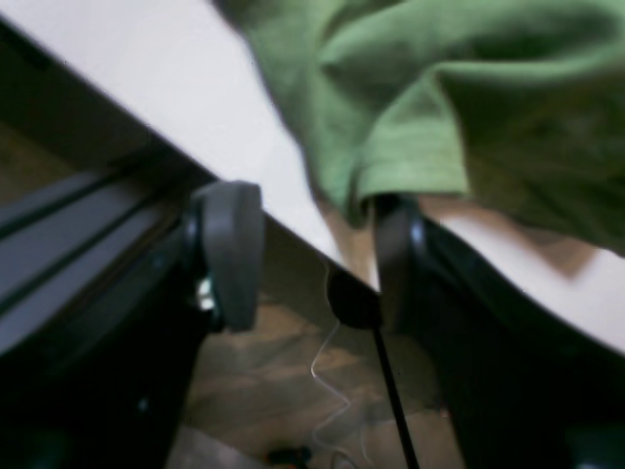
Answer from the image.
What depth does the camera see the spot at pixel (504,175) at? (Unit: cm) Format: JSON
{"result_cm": 11.6}
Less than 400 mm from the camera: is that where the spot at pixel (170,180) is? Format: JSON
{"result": true}
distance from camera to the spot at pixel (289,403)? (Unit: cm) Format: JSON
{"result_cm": 126.8}
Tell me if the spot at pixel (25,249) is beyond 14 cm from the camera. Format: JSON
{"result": true}
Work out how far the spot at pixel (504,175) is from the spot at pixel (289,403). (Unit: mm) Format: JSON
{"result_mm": 1316}
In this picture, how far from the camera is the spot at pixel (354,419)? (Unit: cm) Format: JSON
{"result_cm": 130.9}
